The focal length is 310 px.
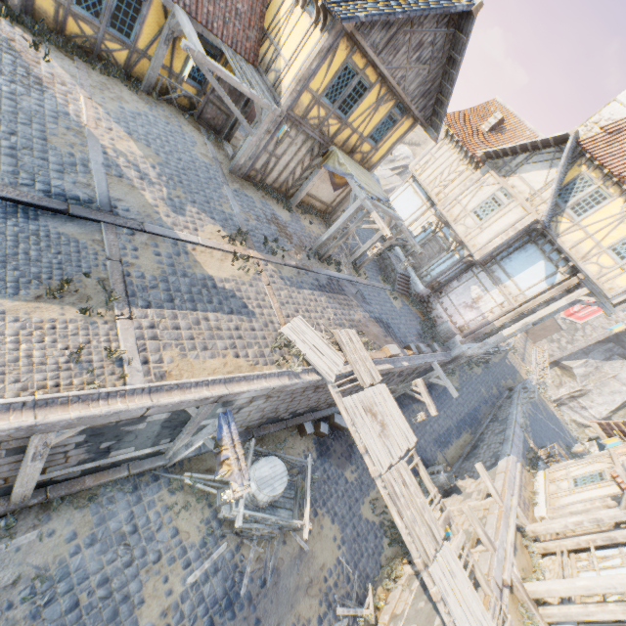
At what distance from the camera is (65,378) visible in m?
4.76

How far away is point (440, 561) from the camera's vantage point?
748cm

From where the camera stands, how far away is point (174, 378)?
5.90 metres

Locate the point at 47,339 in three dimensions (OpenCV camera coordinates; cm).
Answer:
(-415, 42, 489)

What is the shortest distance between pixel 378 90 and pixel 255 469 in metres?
13.2

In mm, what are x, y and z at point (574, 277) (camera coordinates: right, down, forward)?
(11821, -1613, 14141)

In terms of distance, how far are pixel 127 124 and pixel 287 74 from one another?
5.42 m

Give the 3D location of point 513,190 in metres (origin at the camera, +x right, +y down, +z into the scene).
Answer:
(9.83, -6.03, 15.38)

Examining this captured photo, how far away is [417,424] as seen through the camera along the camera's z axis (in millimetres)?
17062

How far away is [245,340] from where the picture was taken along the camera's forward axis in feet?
25.1

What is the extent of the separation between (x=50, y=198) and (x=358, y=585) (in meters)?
13.0

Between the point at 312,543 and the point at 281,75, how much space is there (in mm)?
15227

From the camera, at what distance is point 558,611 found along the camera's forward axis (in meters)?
8.70

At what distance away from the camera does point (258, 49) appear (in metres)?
11.6

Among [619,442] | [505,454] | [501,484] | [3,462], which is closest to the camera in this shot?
[3,462]

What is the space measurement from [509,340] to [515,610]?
25.7 metres

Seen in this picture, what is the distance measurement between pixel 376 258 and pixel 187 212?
38.8 ft

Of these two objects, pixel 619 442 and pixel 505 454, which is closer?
pixel 619 442

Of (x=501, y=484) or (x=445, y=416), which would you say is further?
(x=445, y=416)

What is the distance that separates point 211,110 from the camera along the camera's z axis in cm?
1238

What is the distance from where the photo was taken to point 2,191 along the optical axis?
5652 mm

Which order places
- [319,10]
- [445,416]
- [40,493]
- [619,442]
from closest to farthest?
[40,493] → [319,10] → [619,442] → [445,416]

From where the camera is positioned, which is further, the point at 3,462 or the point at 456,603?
the point at 456,603
